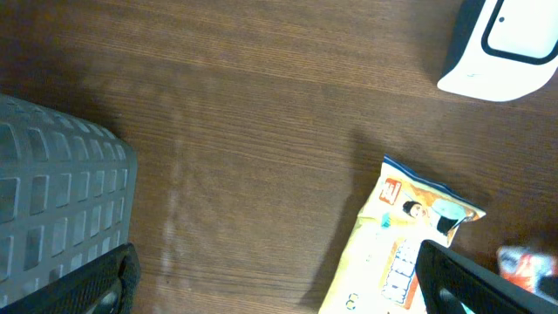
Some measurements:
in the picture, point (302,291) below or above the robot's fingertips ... below
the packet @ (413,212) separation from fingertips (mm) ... 251
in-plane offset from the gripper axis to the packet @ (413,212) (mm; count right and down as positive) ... (142, 112)
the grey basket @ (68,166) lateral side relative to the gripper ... left
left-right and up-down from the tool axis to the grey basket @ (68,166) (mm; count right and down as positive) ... (-157, 25)
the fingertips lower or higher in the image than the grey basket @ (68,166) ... lower
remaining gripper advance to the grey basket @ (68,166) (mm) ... 112
